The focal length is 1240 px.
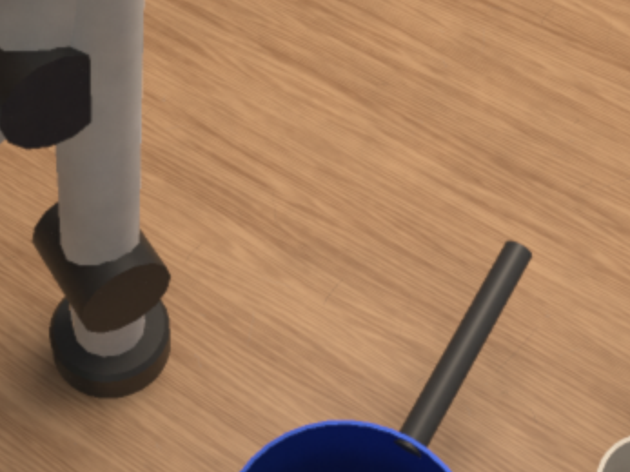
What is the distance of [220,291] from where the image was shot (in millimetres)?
1019

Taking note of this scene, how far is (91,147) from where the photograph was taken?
74.0 centimetres

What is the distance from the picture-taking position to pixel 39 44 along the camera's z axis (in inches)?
26.07

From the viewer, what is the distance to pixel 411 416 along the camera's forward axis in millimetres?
863

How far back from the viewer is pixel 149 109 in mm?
1124

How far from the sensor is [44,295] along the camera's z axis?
100.6 centimetres

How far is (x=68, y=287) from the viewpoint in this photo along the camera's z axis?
2.791ft

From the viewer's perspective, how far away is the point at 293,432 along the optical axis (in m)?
0.85

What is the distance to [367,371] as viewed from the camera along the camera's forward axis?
38.88 inches
